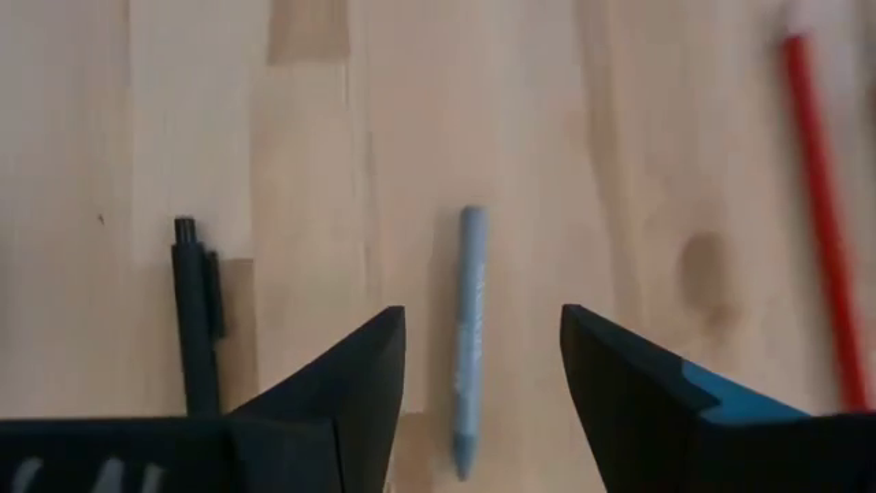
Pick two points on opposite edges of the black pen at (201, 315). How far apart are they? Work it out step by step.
Physical size ≈ 1.3 cm
Endpoints: (178, 318), (220, 314)
Size in pixels = sqrt((220 - 178)^2 + (318 - 314)^2) = 42 px
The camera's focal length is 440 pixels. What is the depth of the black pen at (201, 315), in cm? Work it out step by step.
Depth = focal length * physical size / size in pixels = 440 * 1.3 / 42 = 13.6 cm
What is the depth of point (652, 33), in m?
0.150
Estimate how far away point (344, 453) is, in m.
0.062
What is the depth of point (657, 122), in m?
0.147
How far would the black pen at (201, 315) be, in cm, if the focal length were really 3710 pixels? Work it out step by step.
Depth = focal length * physical size / size in pixels = 3710 * 1.3 / 42 = 114.8 cm
